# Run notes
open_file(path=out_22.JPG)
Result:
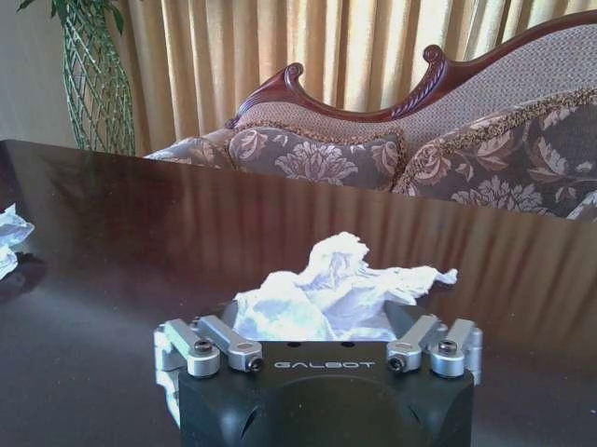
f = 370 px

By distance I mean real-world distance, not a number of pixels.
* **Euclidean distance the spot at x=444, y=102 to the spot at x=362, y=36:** 2.4 ft.
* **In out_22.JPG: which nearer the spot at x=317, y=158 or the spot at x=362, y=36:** The spot at x=317, y=158.
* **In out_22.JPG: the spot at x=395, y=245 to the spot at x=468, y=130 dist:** 3.5 ft.
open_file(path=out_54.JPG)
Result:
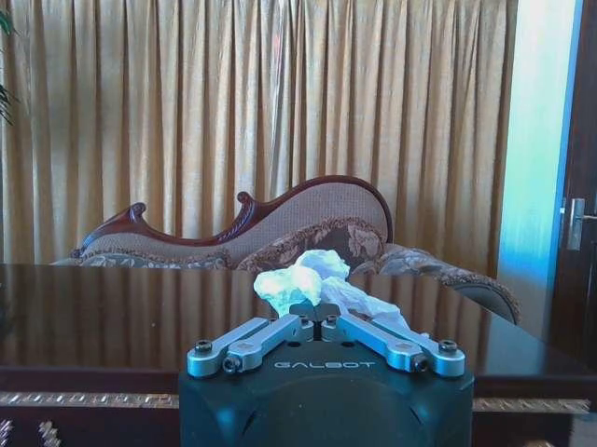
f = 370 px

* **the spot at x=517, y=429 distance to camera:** 1.3 ft.
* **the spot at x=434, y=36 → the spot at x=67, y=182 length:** 8.7 ft.
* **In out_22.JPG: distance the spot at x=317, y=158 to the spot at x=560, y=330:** 4.0 ft.
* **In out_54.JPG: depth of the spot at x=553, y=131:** 5.7 ft.
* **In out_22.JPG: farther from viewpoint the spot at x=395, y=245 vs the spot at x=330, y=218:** The spot at x=330, y=218.
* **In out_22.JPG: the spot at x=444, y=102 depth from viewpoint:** 4.5 ft.
